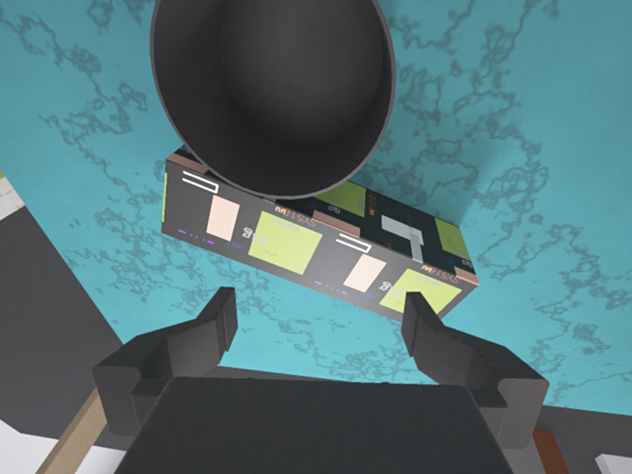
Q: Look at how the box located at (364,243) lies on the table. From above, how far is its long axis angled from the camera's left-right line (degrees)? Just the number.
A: 21
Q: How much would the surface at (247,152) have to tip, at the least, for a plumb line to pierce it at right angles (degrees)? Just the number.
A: 88
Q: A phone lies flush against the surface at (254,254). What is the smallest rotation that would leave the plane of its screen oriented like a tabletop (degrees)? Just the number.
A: 0
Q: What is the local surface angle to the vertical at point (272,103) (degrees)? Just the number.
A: 90
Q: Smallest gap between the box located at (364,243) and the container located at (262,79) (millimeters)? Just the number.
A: 5
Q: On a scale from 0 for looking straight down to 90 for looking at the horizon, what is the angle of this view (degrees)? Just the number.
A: 39
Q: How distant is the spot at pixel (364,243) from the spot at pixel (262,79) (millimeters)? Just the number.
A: 120
